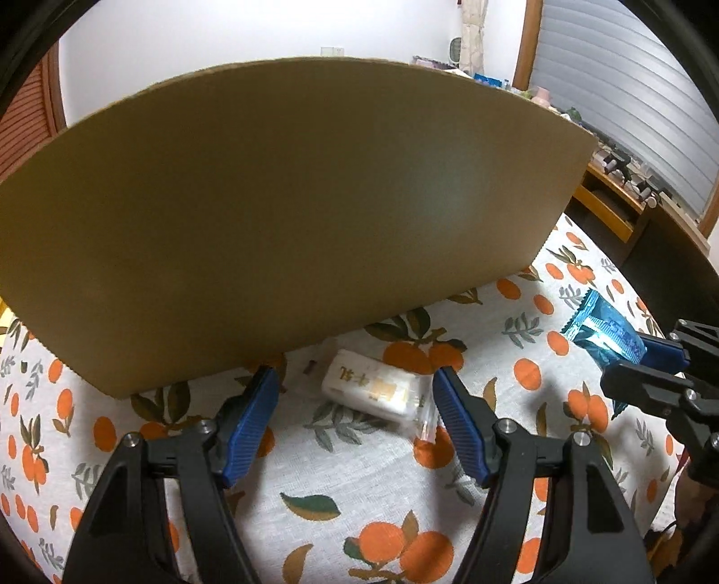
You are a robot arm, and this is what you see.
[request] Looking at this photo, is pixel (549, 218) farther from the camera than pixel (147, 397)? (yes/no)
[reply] yes
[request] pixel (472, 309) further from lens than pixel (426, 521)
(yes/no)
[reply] yes
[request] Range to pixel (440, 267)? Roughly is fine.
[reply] about 130 mm
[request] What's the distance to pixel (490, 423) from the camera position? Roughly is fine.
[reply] about 75 mm
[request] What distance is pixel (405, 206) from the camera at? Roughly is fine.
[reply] about 87 mm
